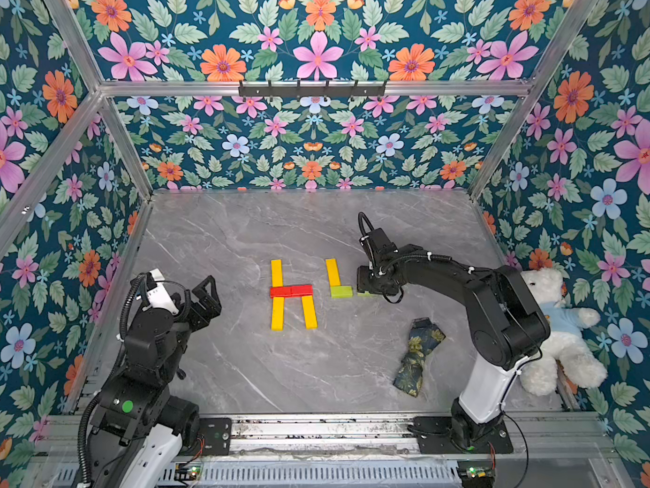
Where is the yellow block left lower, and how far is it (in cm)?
(310, 316), 91.8 cm
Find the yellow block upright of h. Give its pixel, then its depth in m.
(276, 266), 1.023 m
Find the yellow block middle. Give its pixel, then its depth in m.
(334, 276), 1.001 m
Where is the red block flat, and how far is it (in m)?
(275, 292), 0.970 m
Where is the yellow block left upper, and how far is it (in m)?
(277, 315), 0.925 m
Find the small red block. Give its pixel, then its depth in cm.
(298, 290), 97.9 cm
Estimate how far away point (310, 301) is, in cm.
94.8
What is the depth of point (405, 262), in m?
0.68
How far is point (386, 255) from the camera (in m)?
0.72
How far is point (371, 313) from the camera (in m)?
0.94
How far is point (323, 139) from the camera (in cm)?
110.2
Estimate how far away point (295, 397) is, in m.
0.81
